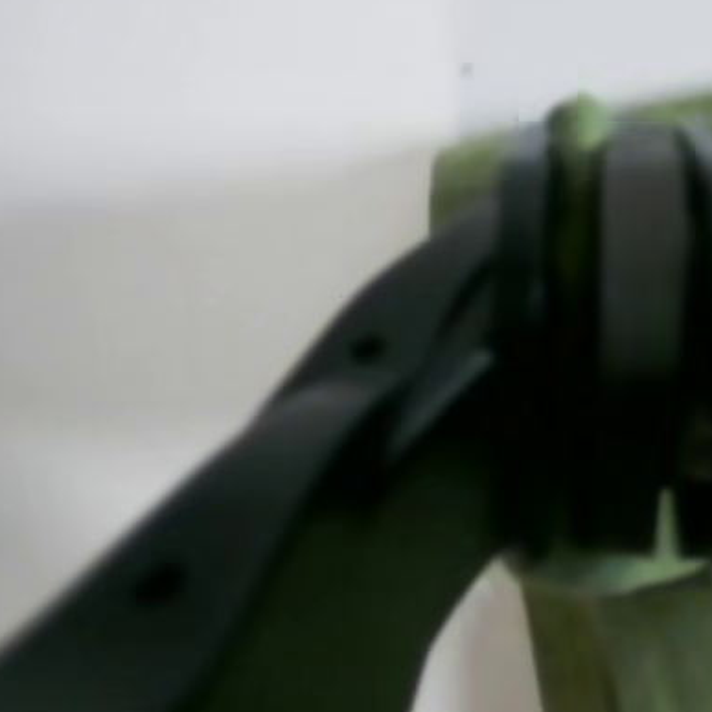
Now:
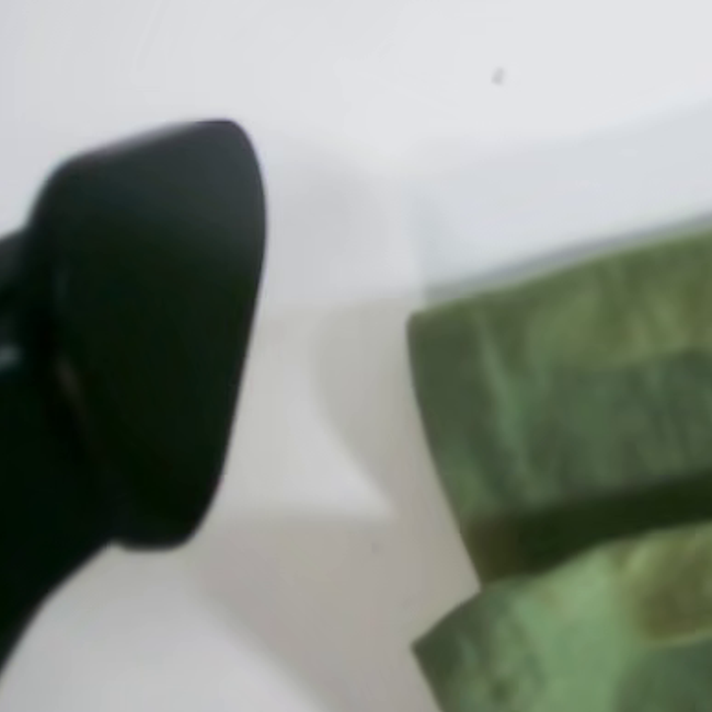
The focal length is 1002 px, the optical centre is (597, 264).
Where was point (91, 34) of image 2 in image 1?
[50, 1]
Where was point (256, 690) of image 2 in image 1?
hidden
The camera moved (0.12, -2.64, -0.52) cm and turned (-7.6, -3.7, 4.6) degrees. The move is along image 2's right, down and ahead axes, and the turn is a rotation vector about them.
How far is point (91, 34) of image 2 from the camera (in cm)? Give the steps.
Same point in image 1: (50, 1)
Lens distortion: small
With the camera's turn undone = (50, 1) rotated by (7.6, 3.7, -4.6) degrees = (86, -92)
Disparity in y = -92 - 34 = -126 px
Pixels from centre = -92 - 264 = -356 px
Depth = (focal length * move down - pixels from centre * move ahead) / disparity = (1002 * (-2.64) - (-356) * (-0.52)) / (-126) = (-2645.28 - 185.12) / (-126) = -2830.4 / (-126) = 22.5 cm
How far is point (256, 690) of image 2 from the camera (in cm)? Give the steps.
Same point in image 1: hidden, so can't triangulate
Depth ~ 21.3 cm
